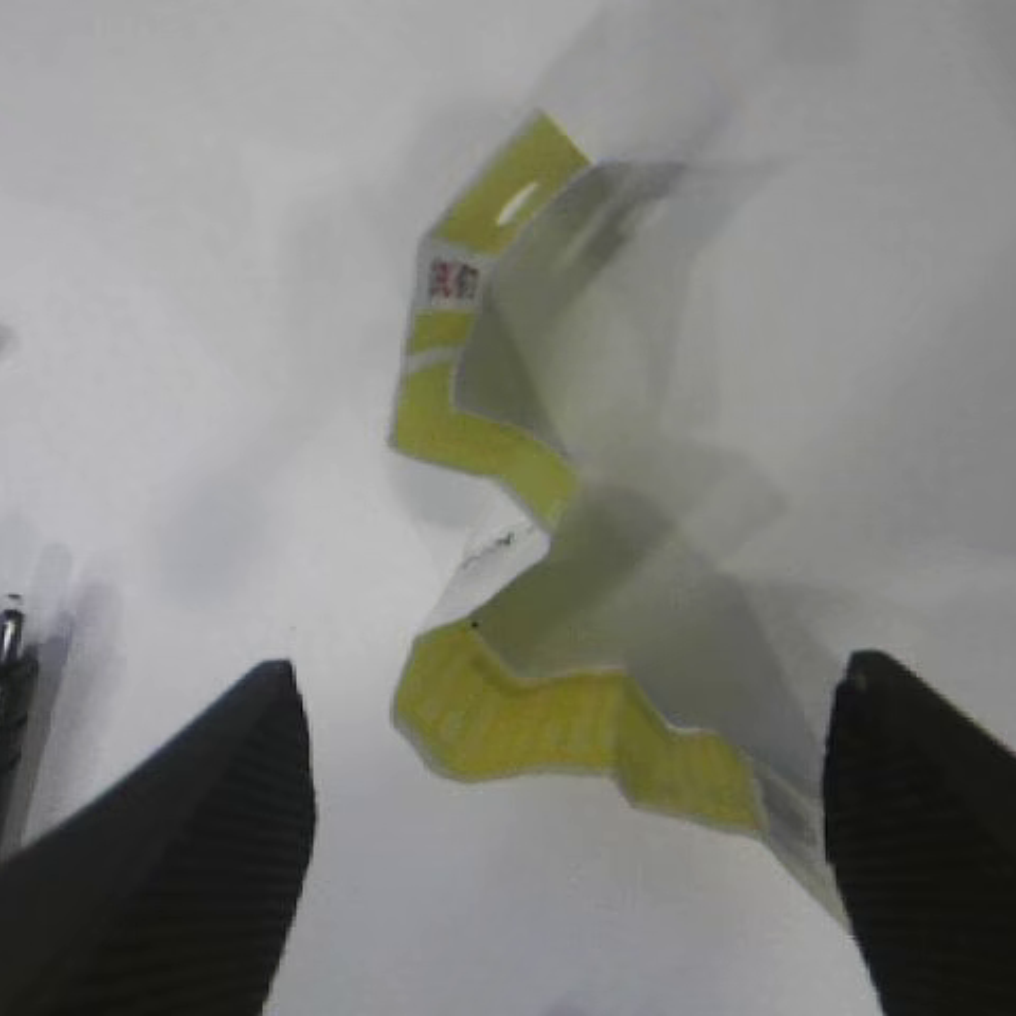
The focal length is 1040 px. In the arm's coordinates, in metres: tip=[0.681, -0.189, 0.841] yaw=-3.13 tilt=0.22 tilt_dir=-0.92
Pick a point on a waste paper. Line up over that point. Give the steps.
Waste paper: at (568, 574)
Going straight down, the gripper lands at: (591, 561)
Offset right in the image ≈ -0.004 m
Offset up in the image ≈ -0.003 m
Image right, in the arm's axes = (cos(yaw), sin(yaw)) = (cos(-3.13), sin(-3.13)) = (-1.000, -0.012)
Image up, in the arm's axes = (-sin(yaw), cos(yaw)) = (0.012, -1.000)
Move = offset right * image right + offset up * image up = -0.004 * (-1.000, -0.012) + (-0.003) * (0.012, -1.000) = (0.004, 0.003) m
New position = tip + move = (0.681, -0.189) + (0.004, 0.003) = (0.685, -0.186) m
Distance to move = sqrt(0.004^2 + 0.003^2) = 0.005 m
Already lined up (within 0.02 m)? 0.005 < 0.02, so yes
